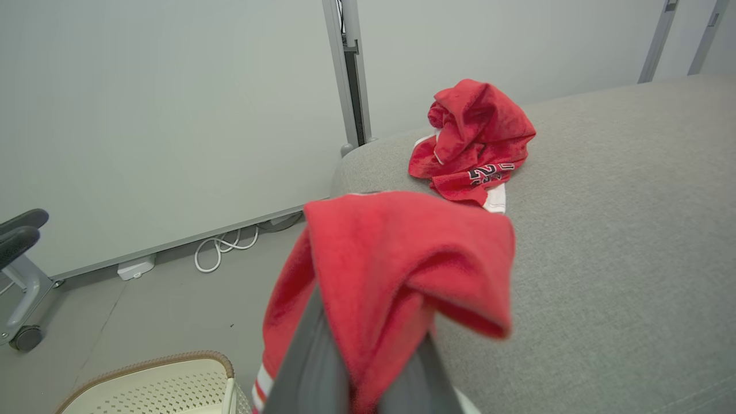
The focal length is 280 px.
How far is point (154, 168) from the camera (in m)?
0.691
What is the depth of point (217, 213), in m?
0.806
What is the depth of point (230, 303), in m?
0.701
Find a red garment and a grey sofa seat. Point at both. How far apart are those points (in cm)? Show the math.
Red garment: pixel (468, 157), depth ≈ 31.7 cm
Grey sofa seat: pixel (619, 347), depth ≈ 18.8 cm
Difference in the image plane ≈ 16.7 cm
Depth difference = 31.7 − 18.8 = 12.9 cm
Distance = √(difference in the image plane² + depth difference²) = √(16.7² + 12.9²) = 21.1 cm
